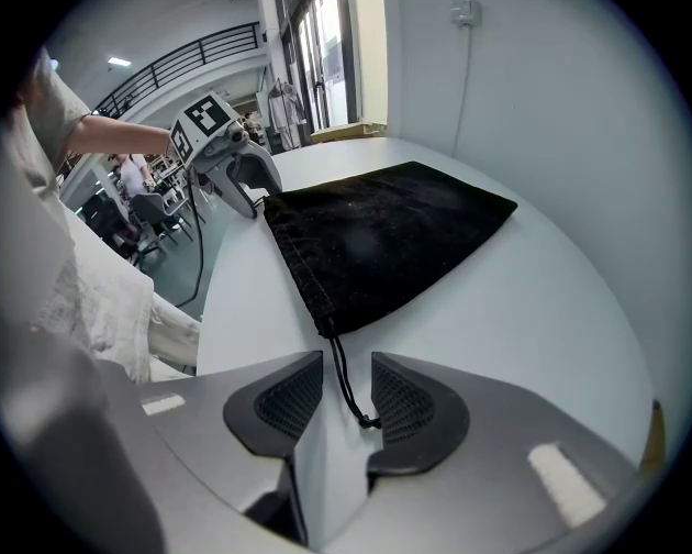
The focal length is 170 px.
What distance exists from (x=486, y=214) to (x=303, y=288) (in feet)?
0.885

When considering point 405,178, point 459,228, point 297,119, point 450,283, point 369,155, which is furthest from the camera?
point 297,119

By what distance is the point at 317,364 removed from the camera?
0.103 meters

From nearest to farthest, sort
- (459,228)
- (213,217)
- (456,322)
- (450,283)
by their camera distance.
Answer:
(456,322) → (450,283) → (459,228) → (213,217)

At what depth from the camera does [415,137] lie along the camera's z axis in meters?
0.539

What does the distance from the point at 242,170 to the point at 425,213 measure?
0.993 feet

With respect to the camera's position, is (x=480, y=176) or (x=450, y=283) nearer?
(x=450, y=283)

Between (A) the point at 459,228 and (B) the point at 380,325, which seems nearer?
(B) the point at 380,325

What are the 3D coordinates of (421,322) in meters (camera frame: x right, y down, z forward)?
(0.060, 0.037, 0.124)

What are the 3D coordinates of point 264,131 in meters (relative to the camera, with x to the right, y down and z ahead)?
(-1.821, -3.211, 2.696)

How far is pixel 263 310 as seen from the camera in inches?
5.49

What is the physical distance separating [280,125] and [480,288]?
12.573ft

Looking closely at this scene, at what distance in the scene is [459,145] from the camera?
401 millimetres

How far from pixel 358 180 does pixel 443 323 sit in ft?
0.884

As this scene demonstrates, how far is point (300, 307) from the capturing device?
14.0 cm

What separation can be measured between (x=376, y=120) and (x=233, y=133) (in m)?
1.532

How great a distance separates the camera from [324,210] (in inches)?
8.55

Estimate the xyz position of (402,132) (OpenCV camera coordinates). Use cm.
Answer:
(25.7, -65.1, 57.8)

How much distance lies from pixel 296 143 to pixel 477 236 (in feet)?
13.551

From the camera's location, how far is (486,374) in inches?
3.66

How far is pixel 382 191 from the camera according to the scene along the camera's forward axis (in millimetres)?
245

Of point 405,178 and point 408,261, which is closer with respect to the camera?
point 408,261

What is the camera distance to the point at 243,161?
20.9 cm
